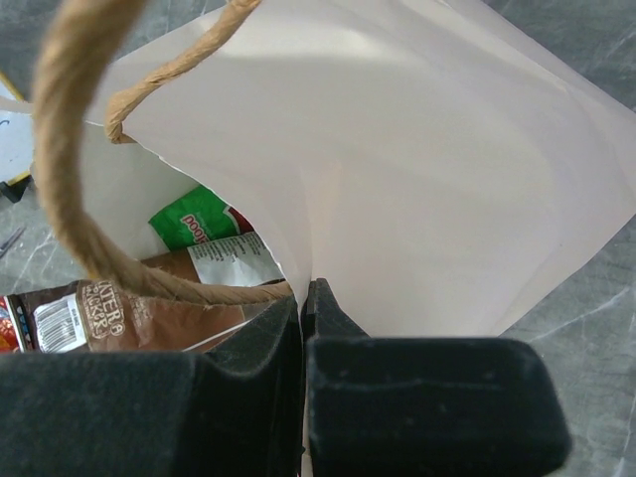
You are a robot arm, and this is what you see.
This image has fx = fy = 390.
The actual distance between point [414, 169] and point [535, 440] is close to 11.9 inches.
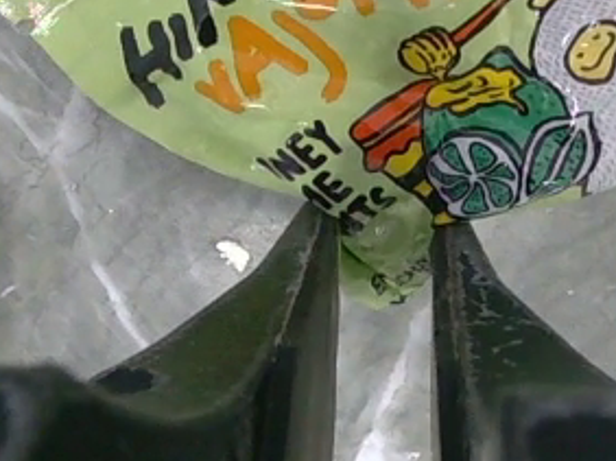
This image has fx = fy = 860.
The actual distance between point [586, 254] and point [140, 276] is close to 3.3 inches.
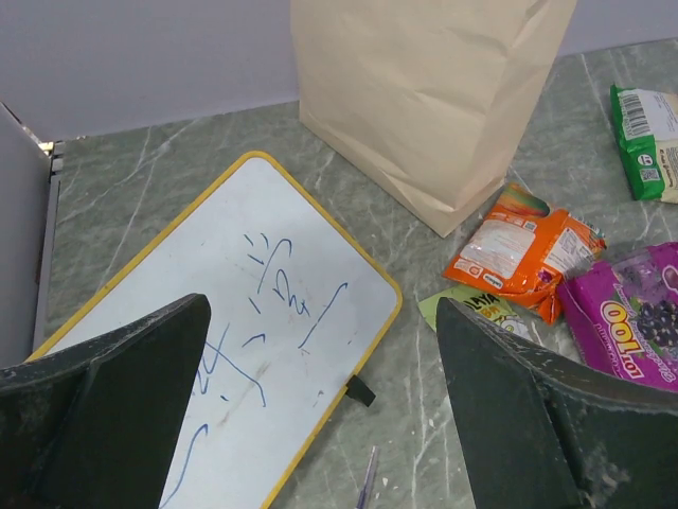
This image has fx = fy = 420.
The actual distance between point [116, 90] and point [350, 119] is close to 12.6 inches.
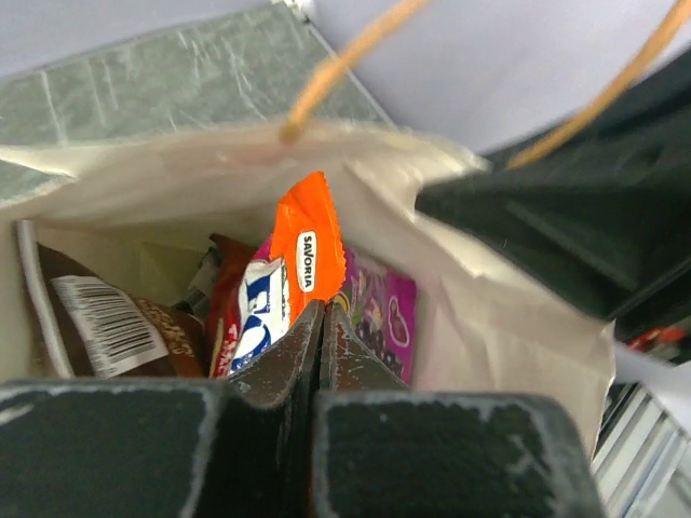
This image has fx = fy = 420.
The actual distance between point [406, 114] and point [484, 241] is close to 19.1 inches.
